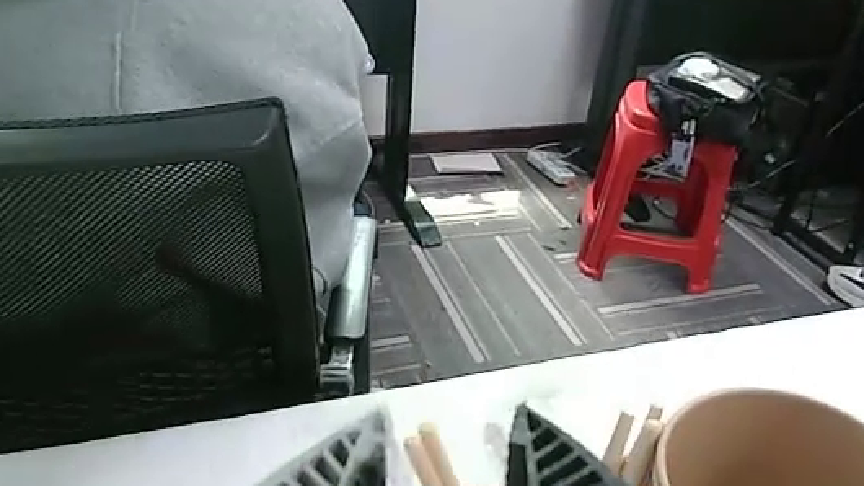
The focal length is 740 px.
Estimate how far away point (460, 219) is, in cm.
211.9
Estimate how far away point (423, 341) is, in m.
1.692
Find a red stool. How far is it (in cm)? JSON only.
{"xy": [639, 137], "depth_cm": 190.9}
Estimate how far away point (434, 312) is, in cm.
177.7
